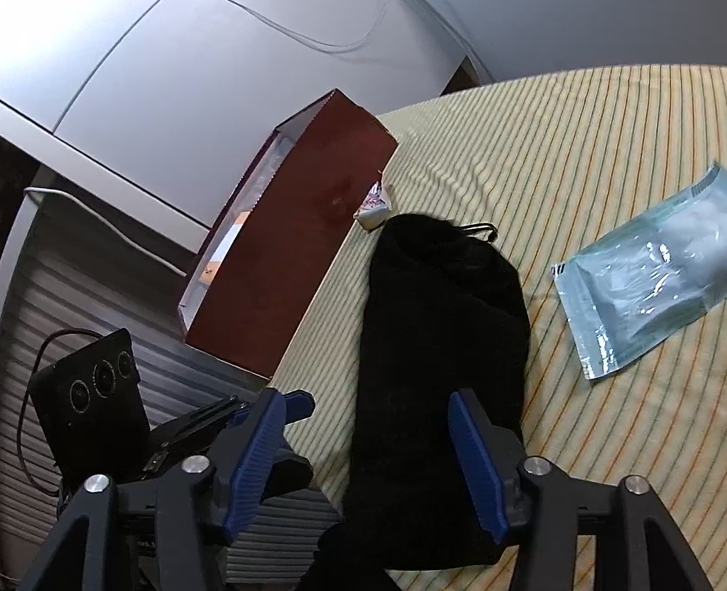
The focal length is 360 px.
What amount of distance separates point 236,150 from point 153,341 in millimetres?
377

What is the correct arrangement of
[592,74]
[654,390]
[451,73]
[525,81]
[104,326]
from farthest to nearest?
[451,73]
[104,326]
[525,81]
[592,74]
[654,390]

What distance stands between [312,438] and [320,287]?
0.156 m

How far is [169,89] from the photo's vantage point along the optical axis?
38.4cm

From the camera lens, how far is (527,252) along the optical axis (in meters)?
0.201

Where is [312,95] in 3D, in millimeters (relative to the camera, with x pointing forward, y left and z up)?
(500, 82, 319)

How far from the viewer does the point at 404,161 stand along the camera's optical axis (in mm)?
360

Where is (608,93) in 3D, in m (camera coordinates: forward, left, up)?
(0.192, -0.187, 0.156)

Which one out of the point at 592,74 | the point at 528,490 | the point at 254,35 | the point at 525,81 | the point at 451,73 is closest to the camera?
the point at 528,490

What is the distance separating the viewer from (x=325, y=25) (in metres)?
0.471

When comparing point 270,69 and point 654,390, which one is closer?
point 654,390

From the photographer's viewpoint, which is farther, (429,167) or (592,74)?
(429,167)

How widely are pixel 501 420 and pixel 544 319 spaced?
0.206 ft

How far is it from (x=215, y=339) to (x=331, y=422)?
0.450 ft

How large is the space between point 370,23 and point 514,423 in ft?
2.175

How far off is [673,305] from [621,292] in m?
0.029

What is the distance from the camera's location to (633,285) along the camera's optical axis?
13.8 cm

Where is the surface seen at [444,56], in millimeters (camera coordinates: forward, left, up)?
(611, -167, 499)

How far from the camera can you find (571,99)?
0.717 ft

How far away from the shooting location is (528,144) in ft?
0.774

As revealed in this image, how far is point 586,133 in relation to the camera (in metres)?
0.197

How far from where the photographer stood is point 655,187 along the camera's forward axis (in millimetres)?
146

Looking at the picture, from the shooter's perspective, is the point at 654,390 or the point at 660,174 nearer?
the point at 654,390
